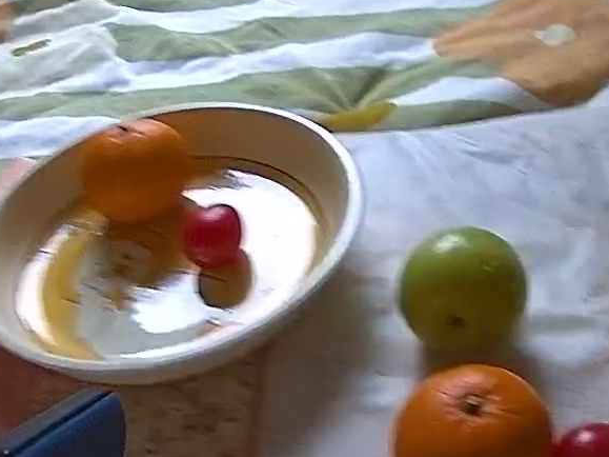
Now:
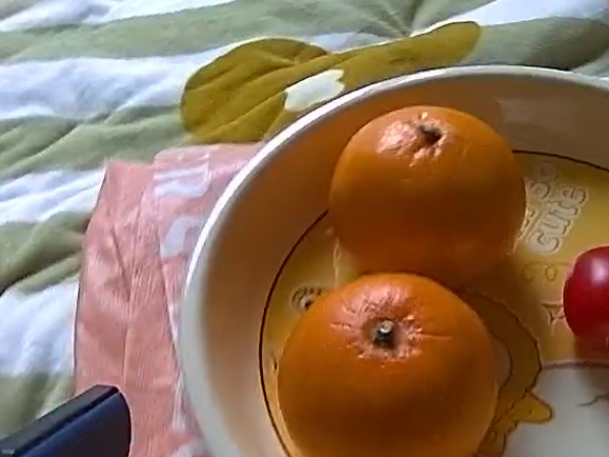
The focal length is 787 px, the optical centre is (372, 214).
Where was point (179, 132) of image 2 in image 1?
hidden
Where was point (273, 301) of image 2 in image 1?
[51, 226]
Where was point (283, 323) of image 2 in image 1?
[51, 237]
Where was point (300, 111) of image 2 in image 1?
hidden
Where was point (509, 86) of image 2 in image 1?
[225, 115]
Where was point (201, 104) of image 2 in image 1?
hidden
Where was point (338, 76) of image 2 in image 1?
hidden
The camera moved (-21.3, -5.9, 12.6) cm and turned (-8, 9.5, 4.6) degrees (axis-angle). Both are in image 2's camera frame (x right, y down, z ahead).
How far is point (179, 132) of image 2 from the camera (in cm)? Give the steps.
In image 1: hidden, so can't triangulate
Estimated depth ≈ 61.9 cm
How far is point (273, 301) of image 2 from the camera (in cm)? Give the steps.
In image 1: (51, 226)
Lens distortion: too large to triangulate
Estimated depth ≈ 24.8 cm
